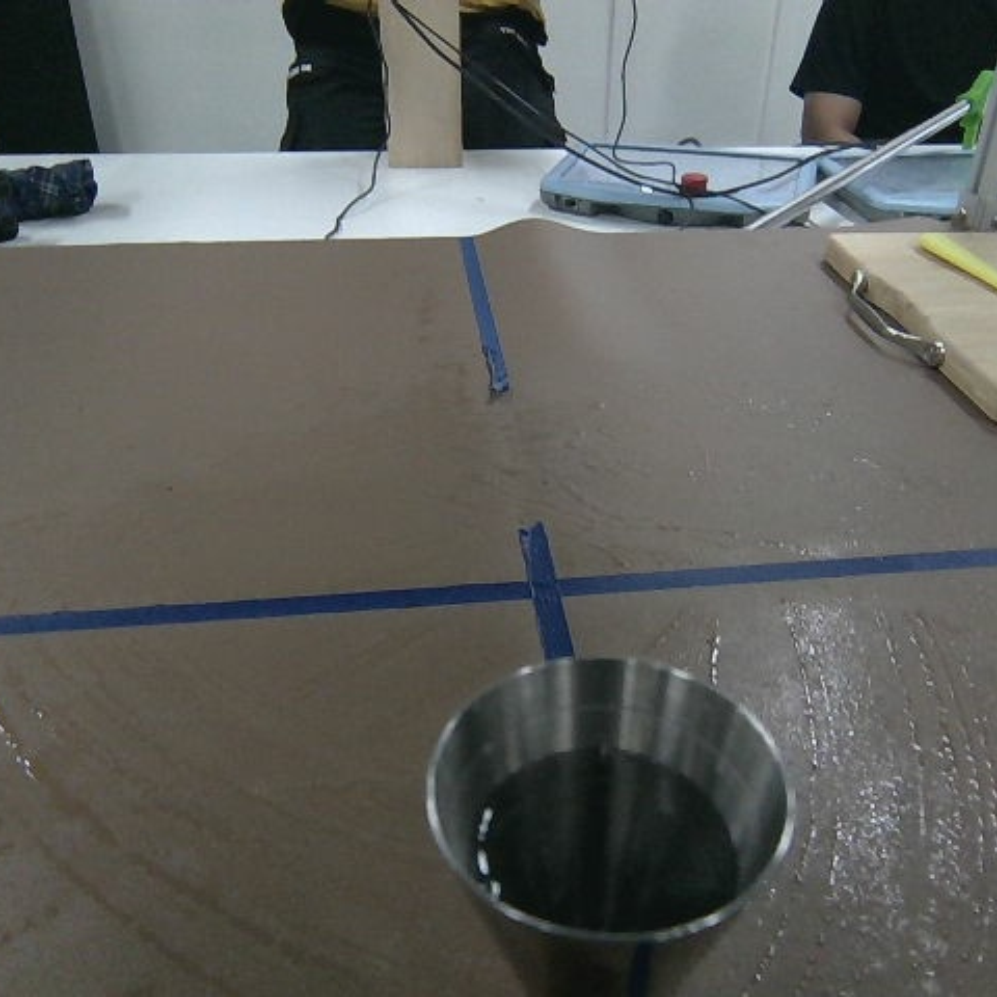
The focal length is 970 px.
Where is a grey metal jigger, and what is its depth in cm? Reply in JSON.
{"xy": [609, 705], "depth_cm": 14.8}
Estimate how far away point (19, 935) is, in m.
0.23
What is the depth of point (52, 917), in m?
0.23
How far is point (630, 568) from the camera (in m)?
0.36
